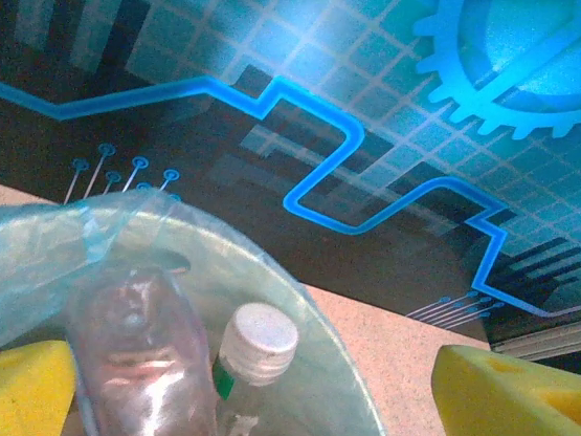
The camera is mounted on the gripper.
Question: Need to know: does aligning with the bag at [5, 263] require a leftward move of the jaws?
Answer: yes

Question: How far off is the white-capped bottle at [257, 347] from the hand's fingertips, in millimetres? Digits only.
Answer: 124

Question: How far forward along the gripper's axis does the bag at [5, 263] sit relative to the gripper's fingertips, in millimetres? Digits only.
Answer: 71

